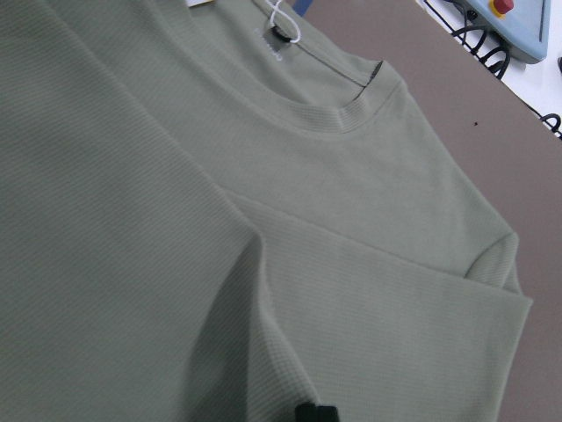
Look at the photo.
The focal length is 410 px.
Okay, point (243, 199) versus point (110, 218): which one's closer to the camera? point (110, 218)
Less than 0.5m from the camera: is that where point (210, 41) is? Yes
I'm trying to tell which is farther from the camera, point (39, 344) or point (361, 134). point (361, 134)
